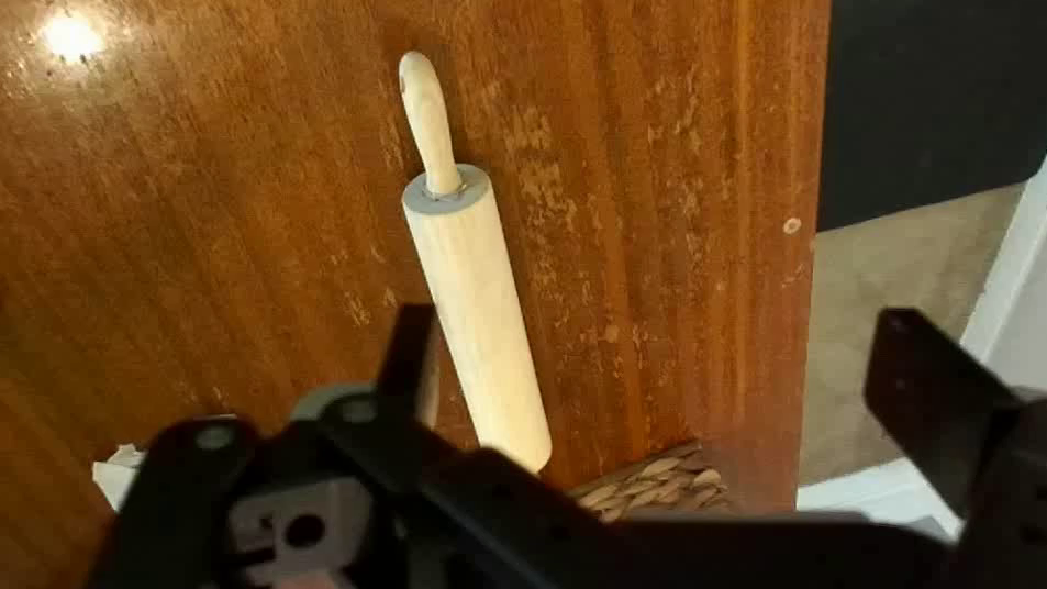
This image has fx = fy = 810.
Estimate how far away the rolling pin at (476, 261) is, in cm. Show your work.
Physical size: about 5.7 cm
Edges: (424, 276), (508, 253)
Size in pixels = sqrt((508 - 424)^2 + (276 - 253)^2) = 87 px
Depth = focal length * physical size / size in pixels = 810 * 5.7 / 87 = 53.1 cm
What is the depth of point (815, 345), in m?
2.017
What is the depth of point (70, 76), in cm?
43.4
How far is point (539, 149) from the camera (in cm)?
54.2
